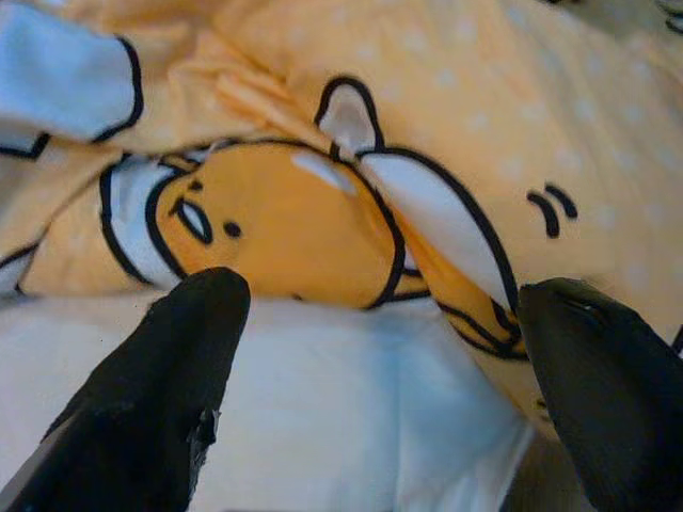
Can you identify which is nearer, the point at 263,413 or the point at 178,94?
the point at 263,413

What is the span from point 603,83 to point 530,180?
70 mm

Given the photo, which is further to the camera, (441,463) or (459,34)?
(441,463)

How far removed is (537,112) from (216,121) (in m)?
0.185

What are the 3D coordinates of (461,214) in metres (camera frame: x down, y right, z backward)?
(-0.020, 0.053, -0.201)

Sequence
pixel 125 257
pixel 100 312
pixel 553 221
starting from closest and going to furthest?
pixel 553 221 → pixel 125 257 → pixel 100 312

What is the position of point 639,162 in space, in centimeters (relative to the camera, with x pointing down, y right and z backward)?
(-4.5, 13.7, -20.4)

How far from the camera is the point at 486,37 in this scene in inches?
8.36

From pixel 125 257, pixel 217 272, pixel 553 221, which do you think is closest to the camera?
pixel 217 272

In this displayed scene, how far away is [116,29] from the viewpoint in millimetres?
289

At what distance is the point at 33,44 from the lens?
0.825 ft

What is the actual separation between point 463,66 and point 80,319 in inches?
10.40

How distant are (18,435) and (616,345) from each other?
0.304 meters

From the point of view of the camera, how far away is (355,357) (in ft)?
0.800

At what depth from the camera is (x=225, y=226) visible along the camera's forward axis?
236mm

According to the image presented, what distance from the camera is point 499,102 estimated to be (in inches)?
8.03

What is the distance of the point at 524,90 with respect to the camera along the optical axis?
8.10 inches

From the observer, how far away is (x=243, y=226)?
0.237 metres

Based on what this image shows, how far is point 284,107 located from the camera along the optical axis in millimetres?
264

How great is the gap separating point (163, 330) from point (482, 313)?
186mm

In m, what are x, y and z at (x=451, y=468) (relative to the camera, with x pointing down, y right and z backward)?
(0.123, 0.061, -0.255)

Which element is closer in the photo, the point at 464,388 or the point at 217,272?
the point at 217,272

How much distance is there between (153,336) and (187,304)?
0.010 m
